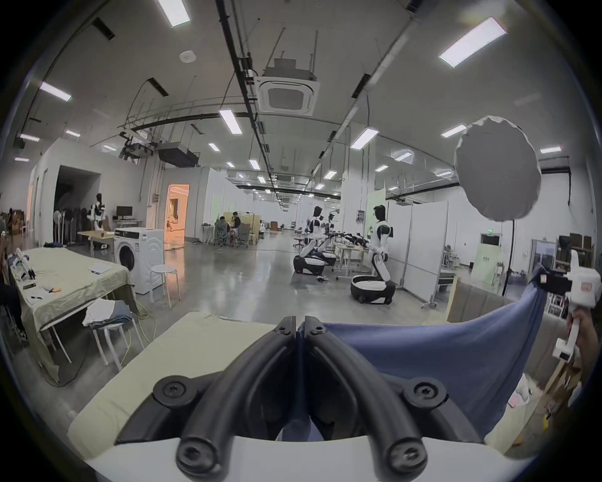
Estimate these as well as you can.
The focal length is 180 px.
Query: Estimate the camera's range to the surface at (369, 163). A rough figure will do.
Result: Around 6.1 m.
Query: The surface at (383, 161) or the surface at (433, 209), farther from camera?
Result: The surface at (383, 161) is further.
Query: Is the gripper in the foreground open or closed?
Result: Closed
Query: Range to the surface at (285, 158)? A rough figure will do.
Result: Roughly 8.6 m.
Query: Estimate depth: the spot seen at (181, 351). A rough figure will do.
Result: The depth is 0.6 m.
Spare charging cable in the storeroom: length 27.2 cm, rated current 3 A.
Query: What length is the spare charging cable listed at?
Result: The spare charging cable is listed at 27.2 cm long.
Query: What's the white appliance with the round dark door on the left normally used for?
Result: Washing clothes
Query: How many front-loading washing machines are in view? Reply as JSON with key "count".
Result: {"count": 1}
